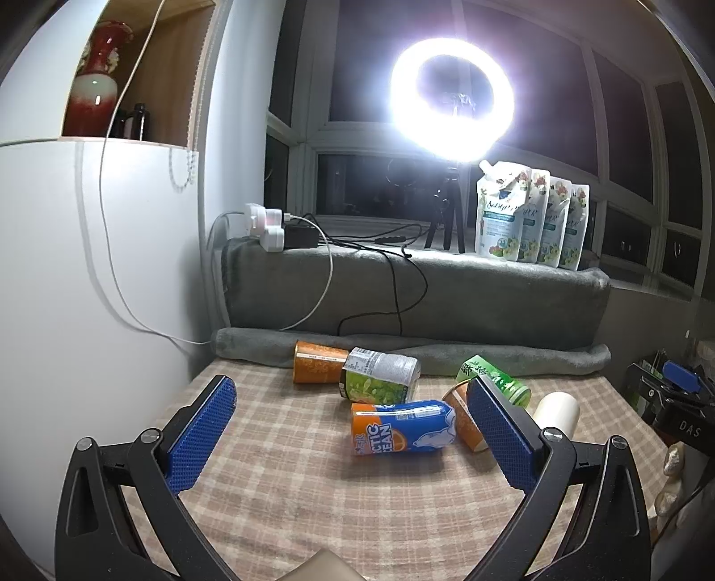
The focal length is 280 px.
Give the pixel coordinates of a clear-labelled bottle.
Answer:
[380,373]

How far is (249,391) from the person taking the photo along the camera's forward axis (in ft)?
1.28

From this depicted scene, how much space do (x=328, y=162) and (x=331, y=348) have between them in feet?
3.21

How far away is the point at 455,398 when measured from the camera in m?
0.32

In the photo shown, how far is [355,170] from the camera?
3.716ft

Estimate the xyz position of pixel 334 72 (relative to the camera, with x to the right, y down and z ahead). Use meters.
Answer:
(-0.085, -1.017, 0.933)

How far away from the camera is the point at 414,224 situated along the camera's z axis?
1.18 meters

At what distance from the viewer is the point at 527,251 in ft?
1.75

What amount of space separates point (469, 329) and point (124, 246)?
0.58 meters

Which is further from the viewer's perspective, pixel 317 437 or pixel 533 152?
pixel 533 152

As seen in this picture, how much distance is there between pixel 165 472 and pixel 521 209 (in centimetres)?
65.8

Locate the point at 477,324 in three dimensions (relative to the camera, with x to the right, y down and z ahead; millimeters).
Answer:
(229, 49, 466)

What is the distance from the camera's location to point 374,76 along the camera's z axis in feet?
3.07

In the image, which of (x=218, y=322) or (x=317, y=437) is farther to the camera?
(x=218, y=322)

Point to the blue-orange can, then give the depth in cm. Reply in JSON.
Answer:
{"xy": [402, 427], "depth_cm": 27.7}

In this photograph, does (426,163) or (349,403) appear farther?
(426,163)

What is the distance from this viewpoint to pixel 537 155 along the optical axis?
96.4cm

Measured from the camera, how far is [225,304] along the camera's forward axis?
49.8cm

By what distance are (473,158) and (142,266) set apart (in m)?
0.62
